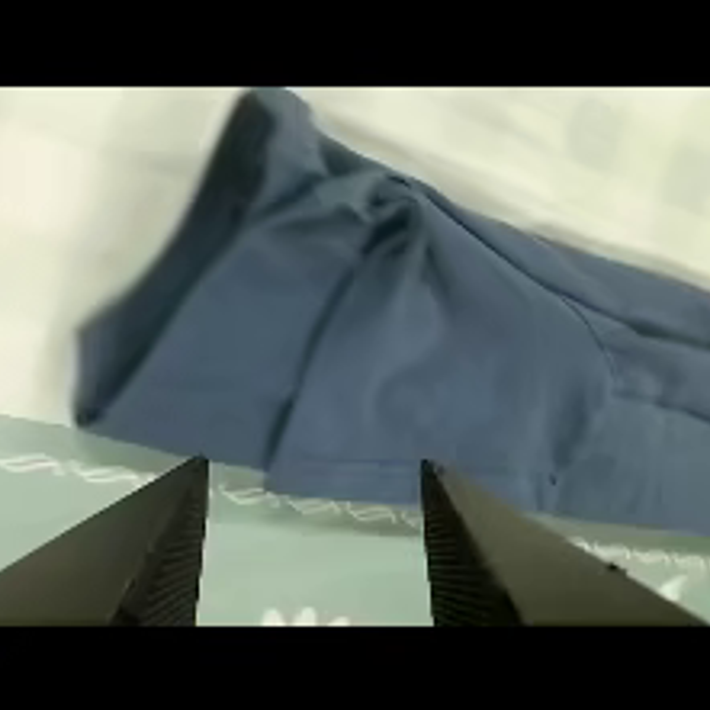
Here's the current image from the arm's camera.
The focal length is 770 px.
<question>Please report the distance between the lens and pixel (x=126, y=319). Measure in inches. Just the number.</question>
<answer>13.2</answer>
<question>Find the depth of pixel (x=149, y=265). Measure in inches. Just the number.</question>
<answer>13.3</answer>
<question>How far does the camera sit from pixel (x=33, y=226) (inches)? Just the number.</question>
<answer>12.5</answer>
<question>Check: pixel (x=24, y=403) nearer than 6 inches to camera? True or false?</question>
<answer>False.</answer>
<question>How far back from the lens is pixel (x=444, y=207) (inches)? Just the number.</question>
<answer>15.7</answer>
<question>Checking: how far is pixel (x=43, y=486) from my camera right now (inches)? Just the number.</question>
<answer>12.8</answer>
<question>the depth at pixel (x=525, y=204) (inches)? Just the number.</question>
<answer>16.6</answer>
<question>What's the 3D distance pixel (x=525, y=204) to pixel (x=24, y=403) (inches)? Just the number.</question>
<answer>10.7</answer>
